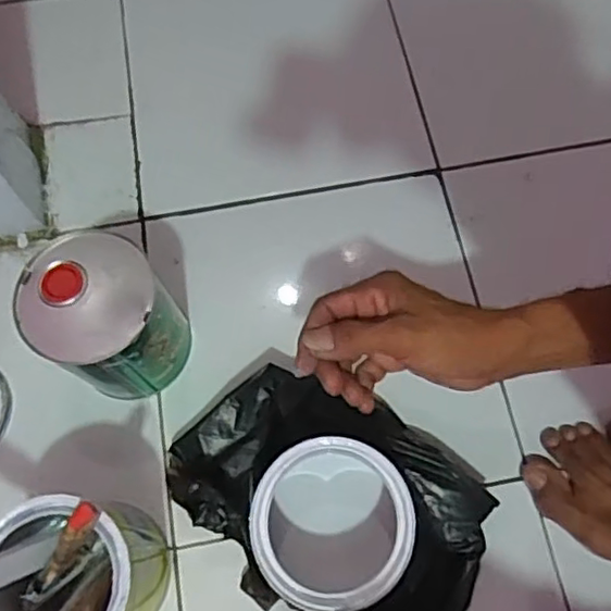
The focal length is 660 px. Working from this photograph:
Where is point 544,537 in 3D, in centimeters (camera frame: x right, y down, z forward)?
(19.1, 18.4, 53.8)

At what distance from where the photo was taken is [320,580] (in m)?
0.485

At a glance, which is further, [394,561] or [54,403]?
[54,403]

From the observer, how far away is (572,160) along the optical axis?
648 mm

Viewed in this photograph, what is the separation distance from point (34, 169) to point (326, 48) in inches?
13.51

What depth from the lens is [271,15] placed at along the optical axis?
725 millimetres

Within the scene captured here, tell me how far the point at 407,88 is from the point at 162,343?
0.413 metres

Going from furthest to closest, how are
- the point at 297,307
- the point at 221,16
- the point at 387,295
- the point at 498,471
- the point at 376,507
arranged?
the point at 221,16, the point at 297,307, the point at 498,471, the point at 376,507, the point at 387,295

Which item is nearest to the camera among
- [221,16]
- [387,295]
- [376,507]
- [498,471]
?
[387,295]

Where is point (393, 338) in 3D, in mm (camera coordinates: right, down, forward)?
(54, 20, 403)

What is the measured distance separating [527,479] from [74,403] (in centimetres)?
38.9

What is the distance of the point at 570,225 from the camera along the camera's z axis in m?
0.626

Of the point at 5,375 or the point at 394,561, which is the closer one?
the point at 394,561

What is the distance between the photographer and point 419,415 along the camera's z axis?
1.864 ft

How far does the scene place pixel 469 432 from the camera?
1.857 ft

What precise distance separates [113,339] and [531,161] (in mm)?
440

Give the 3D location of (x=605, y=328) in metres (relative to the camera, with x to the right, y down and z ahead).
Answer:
(0.181, 0.014, 0.397)

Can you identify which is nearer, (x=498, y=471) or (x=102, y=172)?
(x=498, y=471)

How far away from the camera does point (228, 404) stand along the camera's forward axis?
1.789ft

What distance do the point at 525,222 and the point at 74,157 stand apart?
45.5 centimetres

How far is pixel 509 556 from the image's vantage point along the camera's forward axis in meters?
0.541

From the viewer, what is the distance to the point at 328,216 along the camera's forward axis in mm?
639

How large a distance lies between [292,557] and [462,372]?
19.1 centimetres
